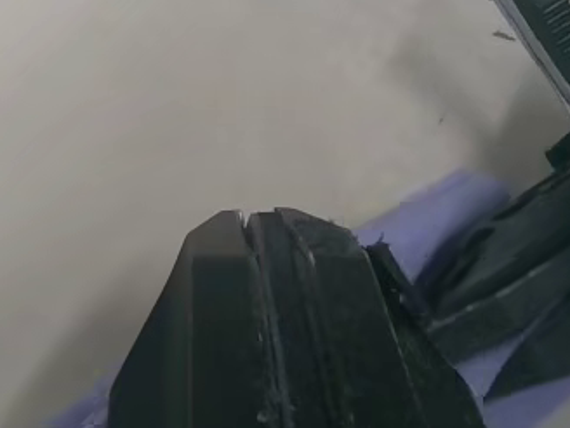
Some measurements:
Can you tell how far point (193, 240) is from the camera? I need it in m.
0.078 m
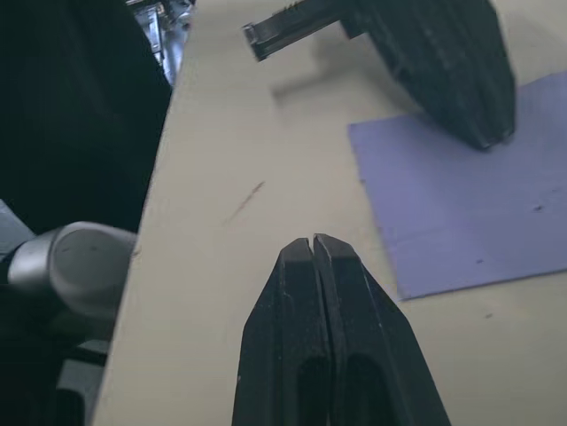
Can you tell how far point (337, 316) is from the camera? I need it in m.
0.064 m
